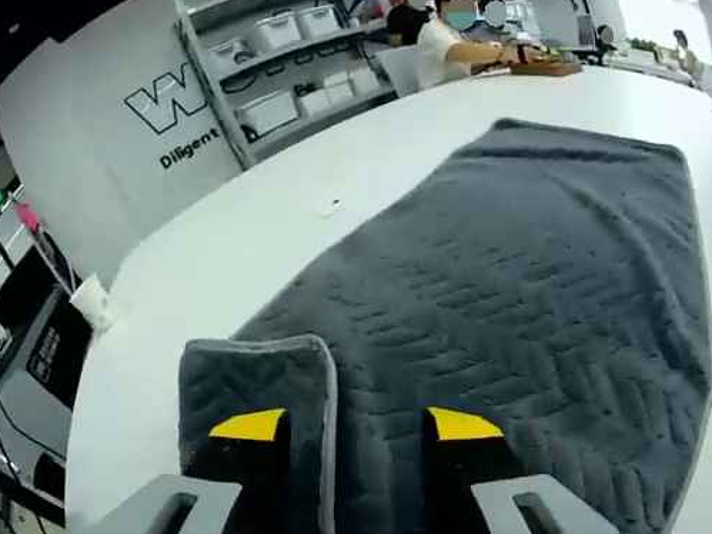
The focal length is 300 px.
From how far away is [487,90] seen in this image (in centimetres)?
79.0

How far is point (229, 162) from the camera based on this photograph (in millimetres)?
2291

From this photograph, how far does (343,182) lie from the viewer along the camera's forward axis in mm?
462

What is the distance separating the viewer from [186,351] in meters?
0.18

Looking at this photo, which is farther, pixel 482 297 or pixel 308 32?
pixel 308 32

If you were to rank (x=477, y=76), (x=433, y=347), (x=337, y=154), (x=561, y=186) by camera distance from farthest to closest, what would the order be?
(x=477, y=76), (x=337, y=154), (x=561, y=186), (x=433, y=347)

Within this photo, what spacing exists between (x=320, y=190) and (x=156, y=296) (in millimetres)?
313

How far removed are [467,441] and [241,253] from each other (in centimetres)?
37.0

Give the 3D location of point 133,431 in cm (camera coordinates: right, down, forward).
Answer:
(-20.7, 15.1, 19.2)

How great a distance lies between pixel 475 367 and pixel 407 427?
0.162 ft

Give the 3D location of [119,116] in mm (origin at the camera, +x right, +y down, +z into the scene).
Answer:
(-1848, -1214, 1599)

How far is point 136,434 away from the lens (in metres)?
0.19

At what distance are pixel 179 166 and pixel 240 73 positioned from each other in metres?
0.93

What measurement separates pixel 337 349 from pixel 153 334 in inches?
10.63

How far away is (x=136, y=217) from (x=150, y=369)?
236.5 cm

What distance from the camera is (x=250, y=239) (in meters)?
0.41

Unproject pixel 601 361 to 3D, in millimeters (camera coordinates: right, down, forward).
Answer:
(135, 50, 119)

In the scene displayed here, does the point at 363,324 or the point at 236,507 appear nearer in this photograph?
the point at 236,507

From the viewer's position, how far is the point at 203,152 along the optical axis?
213.7 cm

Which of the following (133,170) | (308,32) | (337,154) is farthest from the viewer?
(133,170)

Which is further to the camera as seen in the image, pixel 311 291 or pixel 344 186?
pixel 344 186

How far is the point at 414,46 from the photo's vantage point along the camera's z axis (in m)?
1.48

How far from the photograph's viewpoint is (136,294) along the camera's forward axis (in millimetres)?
446
